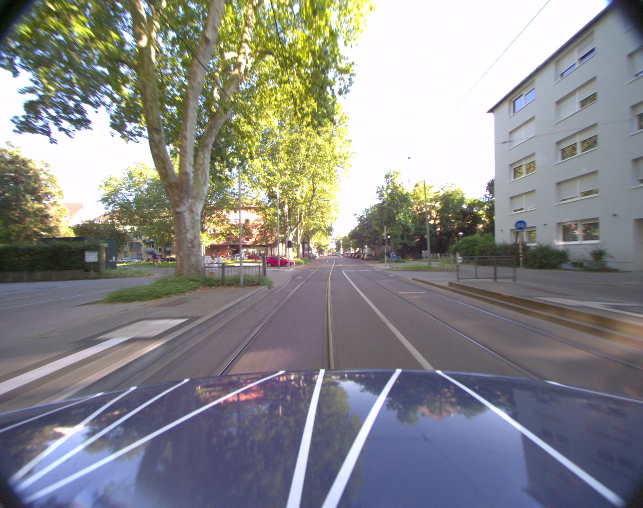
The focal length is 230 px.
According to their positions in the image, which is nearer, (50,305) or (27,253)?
(50,305)

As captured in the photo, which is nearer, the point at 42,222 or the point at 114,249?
the point at 114,249

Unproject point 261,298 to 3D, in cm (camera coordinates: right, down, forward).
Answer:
(-214, 147, 794)

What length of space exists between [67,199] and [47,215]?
3.58 metres

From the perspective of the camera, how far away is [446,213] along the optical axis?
38.1 metres

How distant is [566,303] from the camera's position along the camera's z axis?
5737 mm

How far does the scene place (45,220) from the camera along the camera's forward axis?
28.6 metres

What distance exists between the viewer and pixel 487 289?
771 cm

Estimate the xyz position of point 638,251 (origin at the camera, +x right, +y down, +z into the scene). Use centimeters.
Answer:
(1667, -28, 1192)

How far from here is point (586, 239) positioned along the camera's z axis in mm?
14459

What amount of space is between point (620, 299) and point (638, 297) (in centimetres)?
81

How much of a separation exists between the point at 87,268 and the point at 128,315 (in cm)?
1570

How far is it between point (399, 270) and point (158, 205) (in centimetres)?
4329

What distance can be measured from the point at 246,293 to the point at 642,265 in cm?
2005

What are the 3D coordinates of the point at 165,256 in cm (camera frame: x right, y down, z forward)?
(-4263, -2, 6131)

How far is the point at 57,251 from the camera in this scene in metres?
15.8

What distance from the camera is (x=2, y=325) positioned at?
5743mm

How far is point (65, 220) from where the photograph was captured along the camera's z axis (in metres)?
30.5

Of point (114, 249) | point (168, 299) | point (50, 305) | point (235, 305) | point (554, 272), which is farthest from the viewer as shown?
point (114, 249)

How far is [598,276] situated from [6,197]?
177 feet

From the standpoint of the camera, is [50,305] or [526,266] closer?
[50,305]

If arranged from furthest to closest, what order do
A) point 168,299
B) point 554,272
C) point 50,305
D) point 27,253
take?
point 27,253 → point 554,272 → point 50,305 → point 168,299

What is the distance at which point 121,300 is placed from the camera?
6.81 metres
